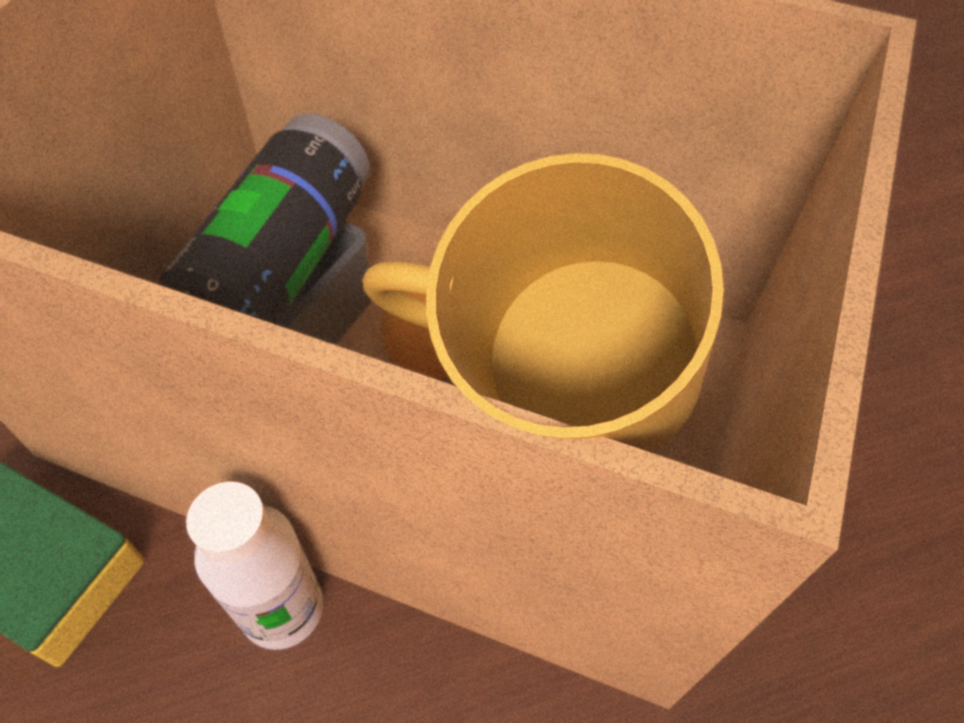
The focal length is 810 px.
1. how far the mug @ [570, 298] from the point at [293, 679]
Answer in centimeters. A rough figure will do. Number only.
24
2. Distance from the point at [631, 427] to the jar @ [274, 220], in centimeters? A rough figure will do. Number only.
26
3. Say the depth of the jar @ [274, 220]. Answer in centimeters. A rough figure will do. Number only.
42
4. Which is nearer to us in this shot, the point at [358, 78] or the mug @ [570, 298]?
mug @ [570, 298]
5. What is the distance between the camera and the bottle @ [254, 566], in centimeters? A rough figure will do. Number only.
34
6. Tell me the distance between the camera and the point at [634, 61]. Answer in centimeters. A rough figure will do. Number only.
41
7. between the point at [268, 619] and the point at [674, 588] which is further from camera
point at [268, 619]
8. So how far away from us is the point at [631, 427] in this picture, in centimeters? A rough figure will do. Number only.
24
